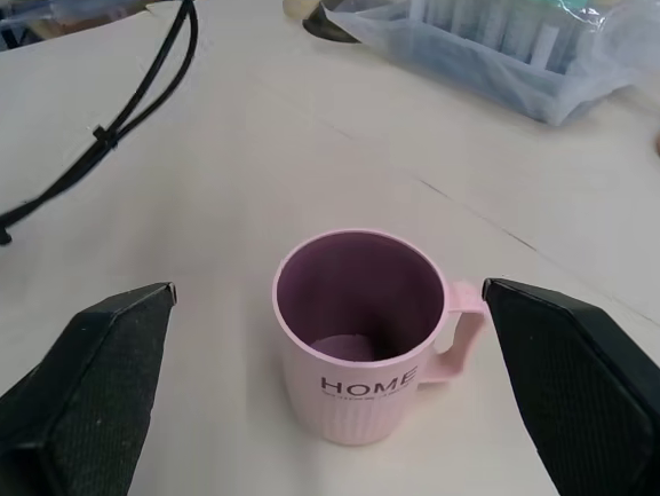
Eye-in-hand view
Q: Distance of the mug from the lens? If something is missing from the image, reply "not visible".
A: 268 mm.
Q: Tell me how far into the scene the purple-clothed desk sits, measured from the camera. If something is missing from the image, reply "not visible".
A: not visible
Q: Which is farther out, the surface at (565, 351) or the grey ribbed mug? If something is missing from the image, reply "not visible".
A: not visible
